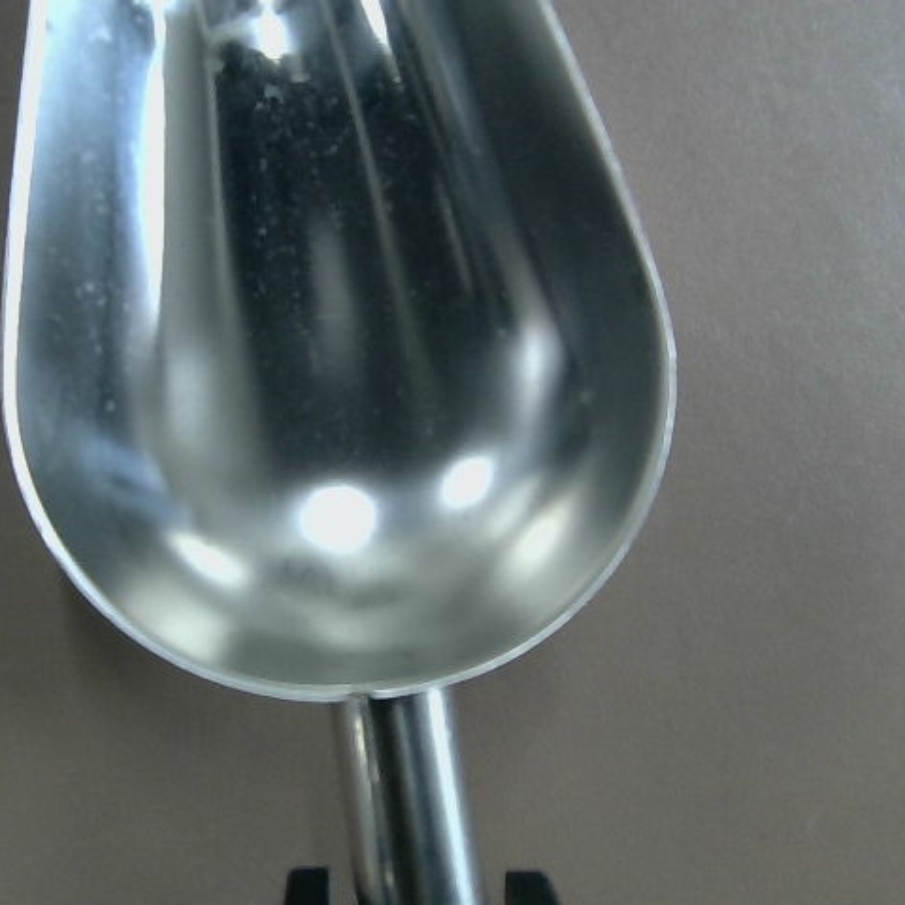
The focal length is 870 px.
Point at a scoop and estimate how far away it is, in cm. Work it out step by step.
Position in the image: (340, 347)
Endpoints: (12, 452), (664, 452)
Apparent size = 664 − 12 = 652 px
Physical size ≈ 11.3 cm
Distance from the camera = focal length × physical size ÷ apparent size = 870 × 11.3 ÷ 652 = 15.1 cm
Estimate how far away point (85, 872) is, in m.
0.173
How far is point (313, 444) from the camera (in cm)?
15.3
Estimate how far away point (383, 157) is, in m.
0.158
